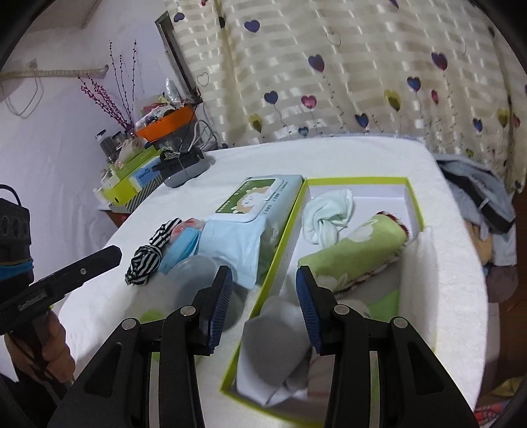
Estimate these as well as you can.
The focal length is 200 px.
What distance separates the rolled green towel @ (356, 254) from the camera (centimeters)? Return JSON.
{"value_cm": 16.2}
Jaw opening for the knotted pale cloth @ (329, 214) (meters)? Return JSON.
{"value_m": 0.055}
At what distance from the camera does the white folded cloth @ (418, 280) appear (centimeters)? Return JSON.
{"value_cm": 11.1}
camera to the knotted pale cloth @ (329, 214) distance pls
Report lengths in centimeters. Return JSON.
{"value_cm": 20.8}
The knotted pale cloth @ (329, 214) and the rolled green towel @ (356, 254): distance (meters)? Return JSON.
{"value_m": 0.059}
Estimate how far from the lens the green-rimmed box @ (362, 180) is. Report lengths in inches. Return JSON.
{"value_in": 9.9}
